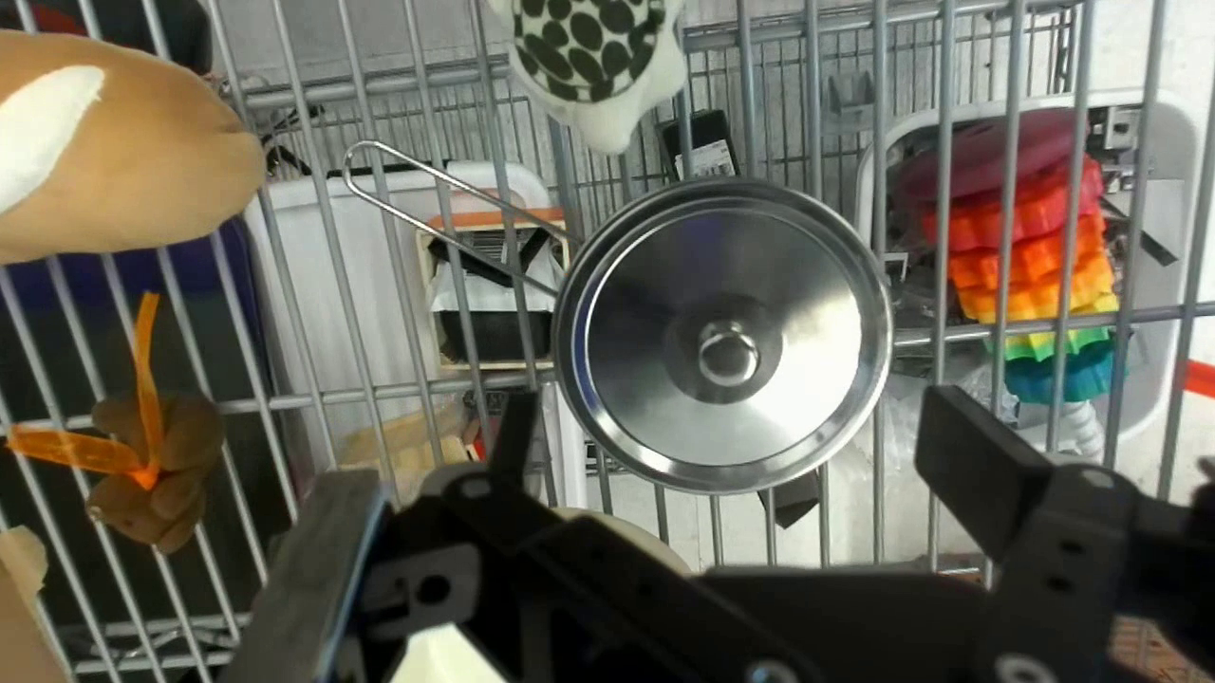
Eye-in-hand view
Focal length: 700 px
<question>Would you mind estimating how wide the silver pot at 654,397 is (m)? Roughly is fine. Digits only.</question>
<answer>0.10</answer>
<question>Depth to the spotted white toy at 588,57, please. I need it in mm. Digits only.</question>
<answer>186</answer>
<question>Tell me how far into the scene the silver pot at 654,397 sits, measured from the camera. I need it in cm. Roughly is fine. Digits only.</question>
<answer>21</answer>
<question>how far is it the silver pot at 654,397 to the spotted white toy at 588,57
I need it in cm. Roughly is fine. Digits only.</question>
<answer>10</answer>
